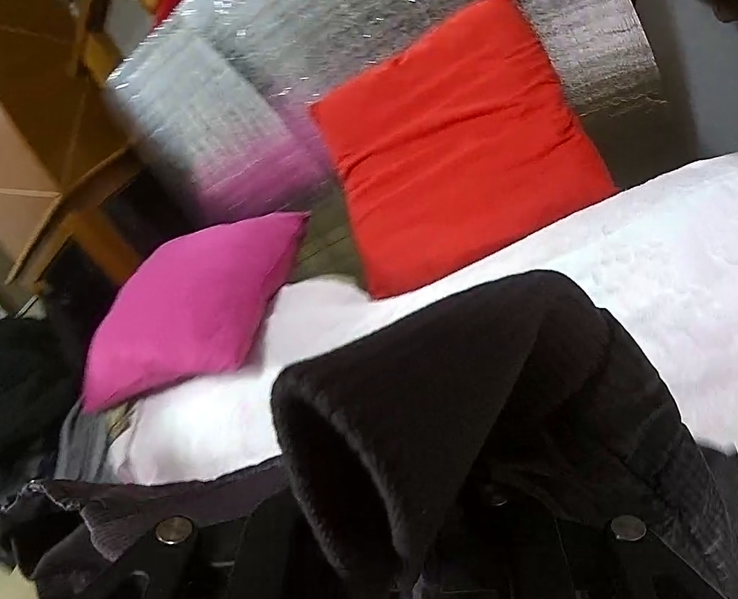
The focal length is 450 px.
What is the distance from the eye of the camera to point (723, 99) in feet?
1.870

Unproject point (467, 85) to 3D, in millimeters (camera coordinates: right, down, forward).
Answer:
(145, -320, 599)

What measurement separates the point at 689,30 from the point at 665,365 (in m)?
0.646

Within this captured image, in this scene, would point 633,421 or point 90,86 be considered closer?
point 633,421

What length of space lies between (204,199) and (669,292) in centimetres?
90.6

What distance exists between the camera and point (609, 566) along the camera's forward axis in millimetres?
62

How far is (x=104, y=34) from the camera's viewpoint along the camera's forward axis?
2.620ft

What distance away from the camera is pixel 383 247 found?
656mm

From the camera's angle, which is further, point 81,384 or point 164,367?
point 81,384

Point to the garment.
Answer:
(446,398)

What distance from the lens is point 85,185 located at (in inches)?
30.89

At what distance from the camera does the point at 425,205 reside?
624 millimetres

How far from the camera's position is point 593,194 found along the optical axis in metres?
0.522

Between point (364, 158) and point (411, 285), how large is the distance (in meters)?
0.236

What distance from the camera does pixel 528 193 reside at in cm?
55.3

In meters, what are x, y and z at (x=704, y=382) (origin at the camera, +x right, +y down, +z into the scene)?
(0.253, 0.066, 0.265)

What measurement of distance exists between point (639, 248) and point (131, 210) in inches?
37.66

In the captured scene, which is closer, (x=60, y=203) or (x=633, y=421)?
(x=633, y=421)
